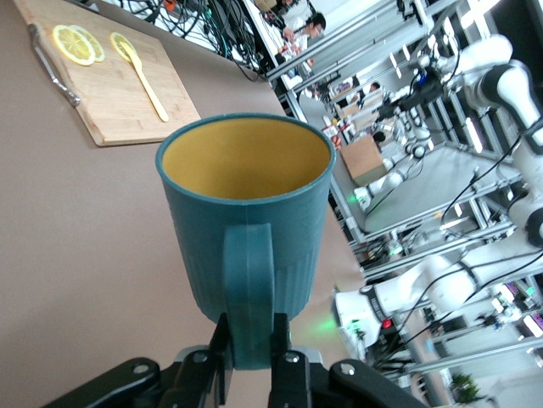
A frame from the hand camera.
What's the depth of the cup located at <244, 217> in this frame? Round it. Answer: 5 in.
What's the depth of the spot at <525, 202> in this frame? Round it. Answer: 40 in.
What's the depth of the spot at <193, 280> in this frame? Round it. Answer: 6 in.
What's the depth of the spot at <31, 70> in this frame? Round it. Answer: 16 in.
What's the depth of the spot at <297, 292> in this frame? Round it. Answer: 6 in.
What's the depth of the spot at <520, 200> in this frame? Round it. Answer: 41 in.
